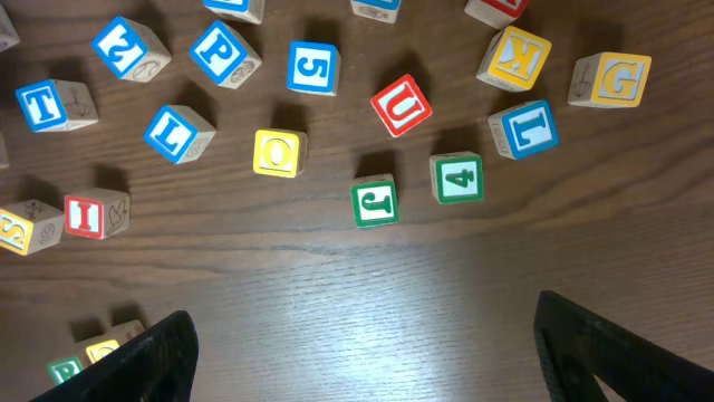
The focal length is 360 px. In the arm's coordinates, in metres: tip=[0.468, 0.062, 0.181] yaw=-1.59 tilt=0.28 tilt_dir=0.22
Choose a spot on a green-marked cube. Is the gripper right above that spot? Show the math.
Green-marked cube: pixel (373, 191)
Going straight down, the gripper lands at: (370, 213)
Offset right in the image ≈ 0.002 m
Offset up in the image ≈ 0.015 m
Image right, in the arm's axes = (cos(yaw), sin(yaw)) = (cos(-1.59), sin(-1.59)) = (-0.019, -1.000)
Image up, in the arm's axes = (-sin(yaw), cos(yaw)) = (1.000, -0.019)
Move = offset right × image right + offset up × image up = 0.002 × (-0.019, -1.000) + 0.015 × (1.000, -0.019) = (0.015, -0.002) m
New position = tip + move = (0.468, 0.062) + (0.015, -0.002) = (0.483, 0.060) m
Distance to move = √(0.015² + (-0.002)²) = 0.015 m
Lined up (within 0.02 m)? 0.015 < 0.02, so yes
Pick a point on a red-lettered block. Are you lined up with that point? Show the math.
Red-lettered block: pixel (399, 104)
Going straight down, the gripper lands at: (370, 213)
Offset right in the image ≈ 0.019 m
Offset up in the image ≈ 0.072 m
Image right, in the arm's axes = (cos(yaw), sin(yaw)) = (cos(-1.59), sin(-1.59)) = (-0.019, -1.000)
Image up, in the arm's axes = (-sin(yaw), cos(yaw)) = (1.000, -0.019)
Move = offset right × image right + offset up × image up = 0.019 × (-0.019, -1.000) + 0.072 × (1.000, -0.019) = (0.072, -0.020) m
New position = tip + move = (0.468, 0.062) + (0.072, -0.020) = (0.540, 0.042) m
Distance to move = √(0.072² + (-0.020)²) = 0.075 m
Lined up (within 0.02 m)? 0.075 ≥ 0.02, so no
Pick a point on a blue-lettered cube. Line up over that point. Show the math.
Blue-lettered cube: pixel (221, 51)
Going straight down, the gripper lands at: (370, 213)
Offset right in the image ≈ -0.097 m
Offset up in the image ≈ 0.106 m
Image right, in the arm's axes = (cos(yaw), sin(yaw)) = (cos(-1.59), sin(-1.59)) = (-0.019, -1.000)
Image up, in the arm's axes = (-sin(yaw), cos(yaw)) = (1.000, -0.019)
Move = offset right × image right + offset up × image up = -0.097 × (-0.019, -1.000) + 0.106 × (1.000, -0.019) = (0.108, 0.095) m
New position = tip + move = (0.468, 0.062) + (0.108, 0.095) = (0.576, 0.157) m
Distance to move = √(0.108² + 0.095²) = 0.144 m
Lined up before the move (within 0.02 m)? 0.144 ≥ 0.02, so no
